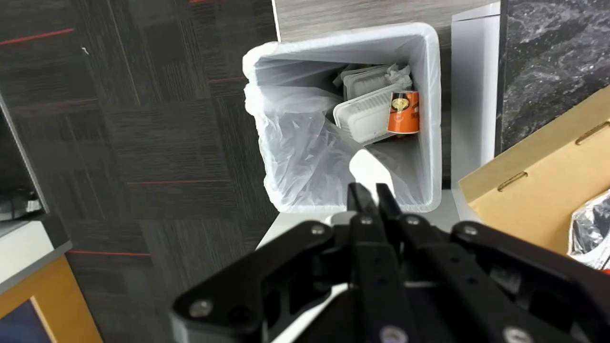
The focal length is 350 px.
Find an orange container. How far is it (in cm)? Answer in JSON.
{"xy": [403, 116], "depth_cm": 97.1}
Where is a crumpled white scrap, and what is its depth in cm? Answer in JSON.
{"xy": [399, 77], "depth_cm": 107.0}
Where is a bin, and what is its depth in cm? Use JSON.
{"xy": [434, 156], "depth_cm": 69.6}
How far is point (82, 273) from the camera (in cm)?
240.8
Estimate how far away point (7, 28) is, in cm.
177.7
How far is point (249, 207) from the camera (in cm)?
180.7
